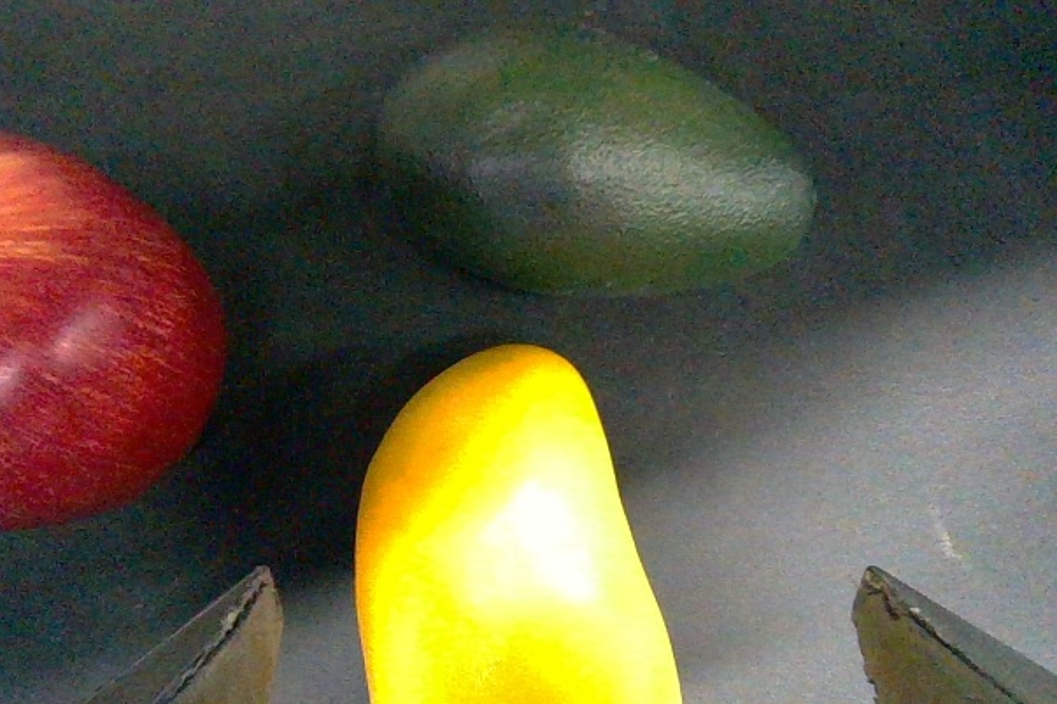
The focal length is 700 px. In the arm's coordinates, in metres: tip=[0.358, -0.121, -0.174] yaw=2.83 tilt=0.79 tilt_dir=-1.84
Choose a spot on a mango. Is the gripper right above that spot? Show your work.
Mango: at (514, 613)
Where the gripper would land: (546, 590)
Error right in the image ≈ -0.006 m
Error up in the image ≈ -0.004 m
Image right, in the arm's axes = (cos(yaw), sin(yaw)) = (cos(2.83), sin(2.83)) = (-0.952, 0.307)
Image up, in the arm's axes = (-sin(yaw), cos(yaw)) = (-0.307, -0.952)
Move = error right · image right + error up · image up = -0.006 · (-0.952, 0.307) + (-0.004) · (-0.307, -0.952) = (0.007, 0.002) m
Goal = tip + move = (0.358, -0.121) + (0.007, 0.002) = (0.365, -0.119) m
Distance to move = √(0.007² + 0.002²) = 0.007 m
Lined up (within 0.02 m)? 0.007 < 0.02, so yes
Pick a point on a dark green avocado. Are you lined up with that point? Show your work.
Dark green avocado: at (602, 158)
Where the gripper would land: (546, 590)
Error right in the image ≈ 0.010 m
Error up in the image ≈ 0.082 m
Image right, in the arm's axes = (cos(yaw), sin(yaw)) = (cos(2.83), sin(2.83)) = (-0.952, 0.307)
Image up, in the arm's axes = (-sin(yaw), cos(yaw)) = (-0.307, -0.952)
Move = error right · image right + error up · image up = 0.010 · (-0.952, 0.307) + 0.082 · (-0.307, -0.952) = (-0.035, -0.075) m
Goal = tip + move = (0.358, -0.121) + (-0.035, -0.075) = (0.323, -0.196) m
Distance to move = √((-0.035)² + (-0.075)²) = 0.083 m
Lined up (within 0.02 m)? 0.083 ≥ 0.02, so no
